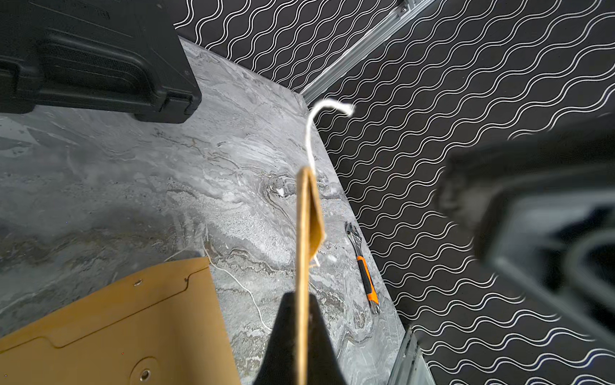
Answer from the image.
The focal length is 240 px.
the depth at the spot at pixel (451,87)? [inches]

From where the picture was taken, the spot at pixel (451,87) is about 23.7 in away.

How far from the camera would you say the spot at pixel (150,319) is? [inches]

Along the camera's viewing axis, the spot at pixel (150,319) is 9.2 in out.

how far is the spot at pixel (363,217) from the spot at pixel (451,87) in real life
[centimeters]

The distance from the spot at pixel (451,87) to the spot at pixel (363,217) is 40.2 cm.

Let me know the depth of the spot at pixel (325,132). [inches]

The spot at pixel (325,132) is at a depth of 32.0 in.

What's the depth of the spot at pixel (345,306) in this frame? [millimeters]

The spot at pixel (345,306) lies at roughly 500 mm from the camera.

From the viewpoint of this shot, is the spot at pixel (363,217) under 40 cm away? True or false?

False.

